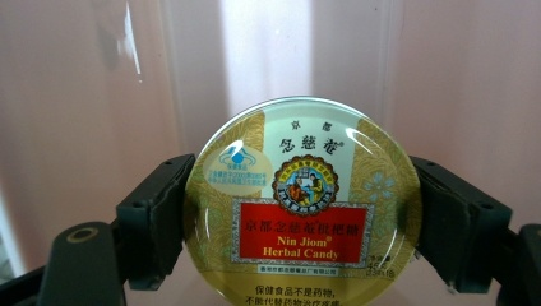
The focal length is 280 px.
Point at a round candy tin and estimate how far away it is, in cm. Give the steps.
Position in the image: (303, 209)
Edges: (185, 201), (420, 201)
Apparent span = 420 − 185 = 235 px
Actual span ≈ 5.9 cm
Depth = focal length × actual span ÷ apparent span = 280 × 5.9 ÷ 235 = 7.0 cm
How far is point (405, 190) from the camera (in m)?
0.068
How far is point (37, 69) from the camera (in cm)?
17.8
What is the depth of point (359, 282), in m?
0.071
